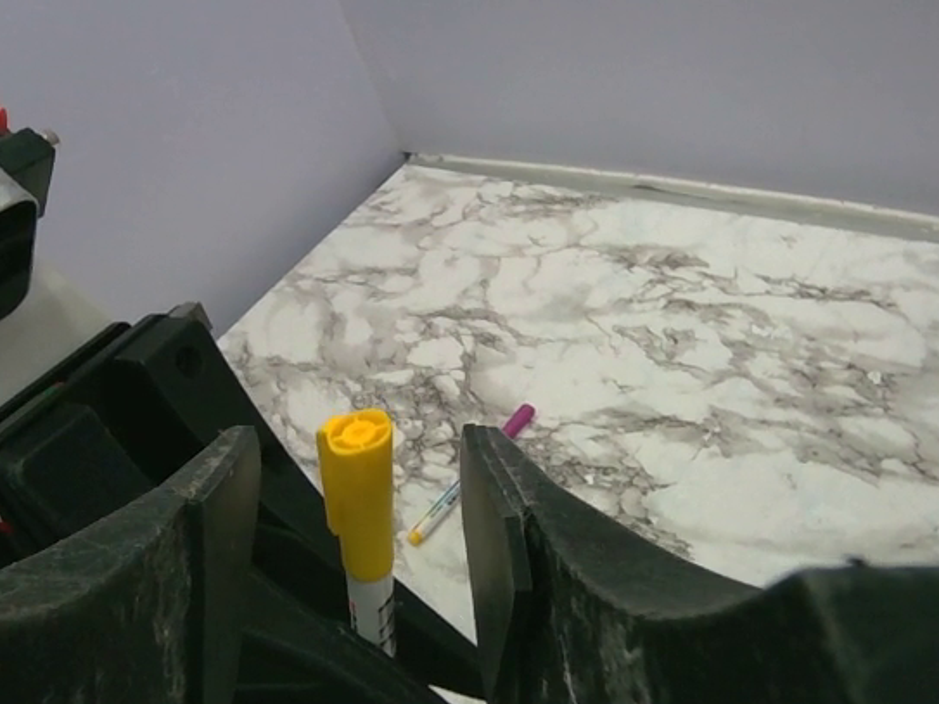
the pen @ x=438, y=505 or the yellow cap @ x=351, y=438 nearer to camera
The yellow cap sits closer.
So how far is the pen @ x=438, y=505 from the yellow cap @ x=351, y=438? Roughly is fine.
Roughly 0.44 metres.
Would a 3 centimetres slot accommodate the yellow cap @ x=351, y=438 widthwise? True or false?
True.
